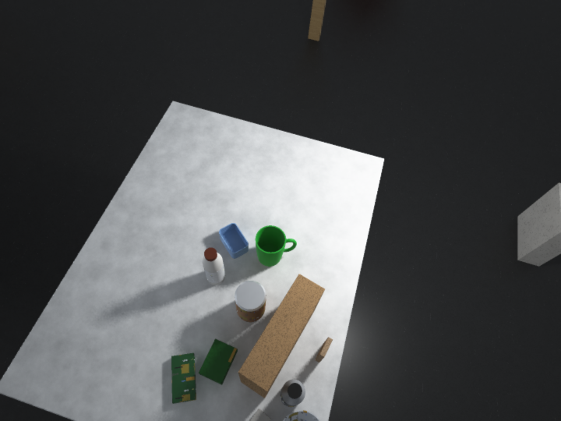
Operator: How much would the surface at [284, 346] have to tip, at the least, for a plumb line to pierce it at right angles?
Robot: 0 deg
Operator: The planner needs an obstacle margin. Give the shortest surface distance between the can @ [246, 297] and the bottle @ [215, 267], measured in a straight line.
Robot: 66 mm
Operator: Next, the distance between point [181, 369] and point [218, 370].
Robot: 87 mm
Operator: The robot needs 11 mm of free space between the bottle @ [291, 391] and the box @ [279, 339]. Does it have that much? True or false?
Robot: true
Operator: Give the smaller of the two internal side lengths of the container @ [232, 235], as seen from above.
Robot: 49 mm
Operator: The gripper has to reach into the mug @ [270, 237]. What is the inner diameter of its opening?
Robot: 73 mm
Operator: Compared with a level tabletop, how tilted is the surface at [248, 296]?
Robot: 0 deg
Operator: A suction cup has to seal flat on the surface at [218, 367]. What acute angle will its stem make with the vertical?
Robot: 0 deg
